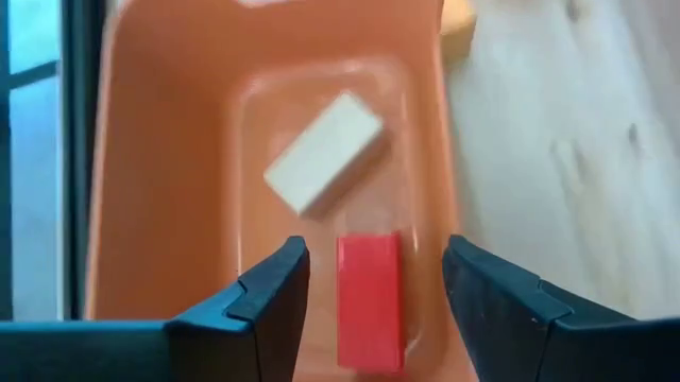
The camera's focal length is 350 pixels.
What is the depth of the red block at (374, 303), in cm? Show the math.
Physical size ≈ 2.8 cm
Endpoints: (338, 303), (400, 303)
Size in pixels = 400 − 338 = 62 px
Distance from the camera = focal length × physical size / size in pixels = 350 × 2.8 / 62 = 15.8 cm
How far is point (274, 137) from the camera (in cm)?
21.3
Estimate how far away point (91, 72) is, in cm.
24.3
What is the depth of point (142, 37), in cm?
16.7
